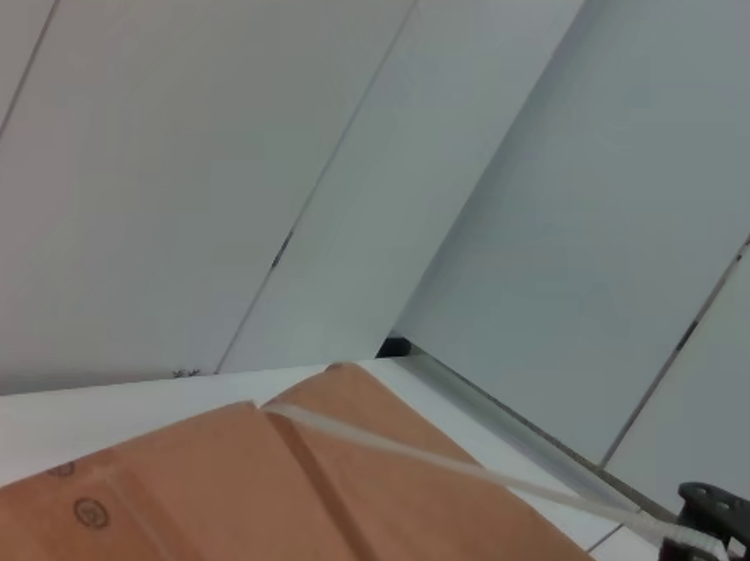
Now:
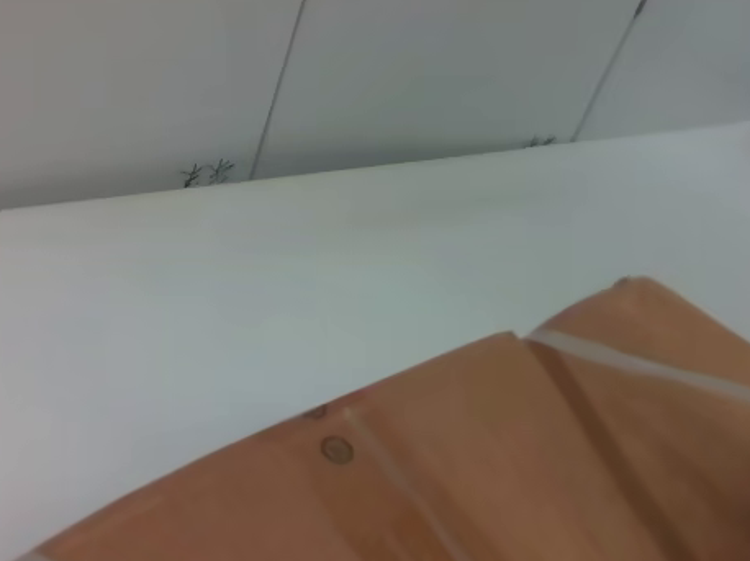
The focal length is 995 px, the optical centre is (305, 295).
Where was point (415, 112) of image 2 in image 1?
[66, 342]
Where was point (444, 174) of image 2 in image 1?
[91, 402]
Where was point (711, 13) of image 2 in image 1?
[337, 269]
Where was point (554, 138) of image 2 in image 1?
[199, 370]
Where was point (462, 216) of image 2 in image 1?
hidden
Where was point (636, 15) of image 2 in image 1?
[272, 268]
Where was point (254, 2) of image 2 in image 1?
out of view
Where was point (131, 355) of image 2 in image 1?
out of view
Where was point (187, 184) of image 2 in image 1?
out of view
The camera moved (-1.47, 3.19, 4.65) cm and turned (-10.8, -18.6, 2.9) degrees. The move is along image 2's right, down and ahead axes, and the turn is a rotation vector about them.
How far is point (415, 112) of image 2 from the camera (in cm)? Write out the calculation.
In image 1: (66, 342)
Lens distortion: small
Without the rotation = (66, 342) rotated by (10.8, 18.6, -2.9) degrees = (392, 157)
Shift in y = 157 - 112 = 45 px
Pixels from centre = 157 - 295 = -138 px
Depth = (focal length * move down - pixels from centre * move ahead) / shift = (995 * 3.19 - (-138) * 4.65) / 45 = (3174.05 - (-641.7)) / 45 = 3815.75 / 45 = 84.8 cm
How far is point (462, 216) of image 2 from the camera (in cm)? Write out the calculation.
In image 1: hidden, so can't triangulate
Depth by eye: about 79.3 cm
